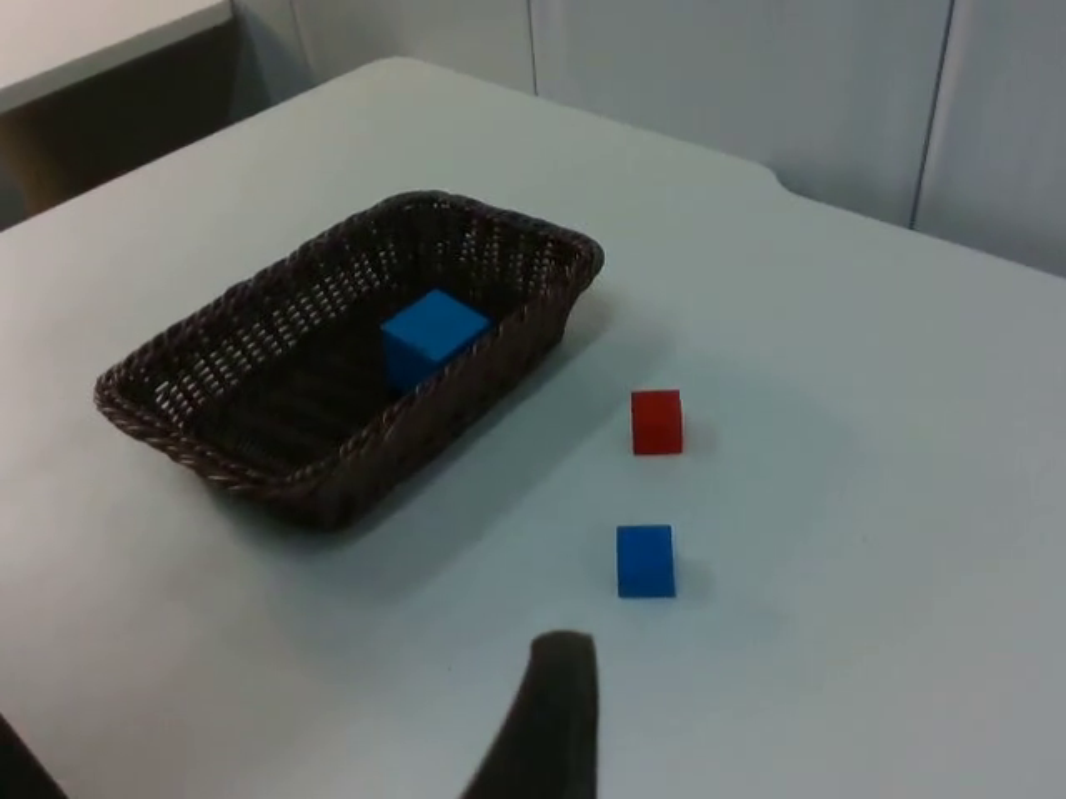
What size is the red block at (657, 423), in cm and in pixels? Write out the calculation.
Real size ≈ 3.7 cm
Endpoints: (657, 392), (657, 453)
Size in pixels = 453 − 392 = 61 px
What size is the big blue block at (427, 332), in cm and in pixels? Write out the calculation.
Real size ≈ 6.2 cm
Endpoints: (386, 366), (463, 305)
Size in pixels = √((463 − 386)² + (366 − 305)²) = 98 px
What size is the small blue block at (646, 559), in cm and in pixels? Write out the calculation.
Real size ≈ 3.6 cm
Endpoints: (646, 526), (646, 596)
Size in pixels = 596 − 526 = 70 px
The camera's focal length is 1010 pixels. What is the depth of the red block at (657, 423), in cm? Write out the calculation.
Depth = focal length × real size / size in pixels = 1010 × 3.7 / 61 = 61.3 cm
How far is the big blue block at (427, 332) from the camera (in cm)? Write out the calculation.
Depth = focal length × real size / size in pixels = 1010 × 6.2 / 98 = 63.9 cm
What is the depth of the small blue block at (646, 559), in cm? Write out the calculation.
Depth = focal length × real size / size in pixels = 1010 × 3.6 / 70 = 51.9 cm
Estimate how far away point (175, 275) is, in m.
0.802
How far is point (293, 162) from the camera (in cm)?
93.8
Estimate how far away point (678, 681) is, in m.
0.487
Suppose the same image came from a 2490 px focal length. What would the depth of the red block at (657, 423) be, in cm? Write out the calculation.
Depth = focal length × real size / size in pixels = 2490 × 3.7 / 61 = 151.0 cm
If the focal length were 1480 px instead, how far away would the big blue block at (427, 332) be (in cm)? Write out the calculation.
Depth = focal length × real size / size in pixels = 1480 × 6.2 / 98 = 93.6 cm
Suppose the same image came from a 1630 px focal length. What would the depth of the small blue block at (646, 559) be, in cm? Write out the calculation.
Depth = focal length × real size / size in pixels = 1630 × 3.6 / 70 = 83.8 cm
